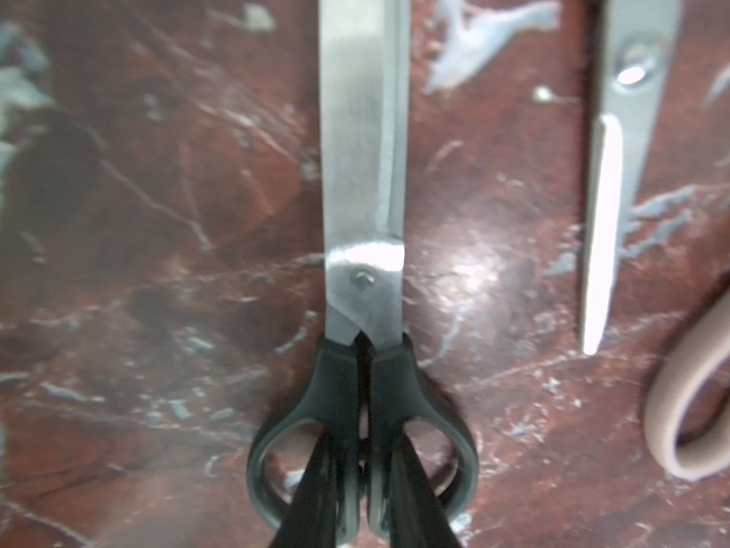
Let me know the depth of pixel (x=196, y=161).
Roughly 2.5 in.
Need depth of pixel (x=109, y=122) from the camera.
2.4 in.
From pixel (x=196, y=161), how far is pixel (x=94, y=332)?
It's about 2.1 in.
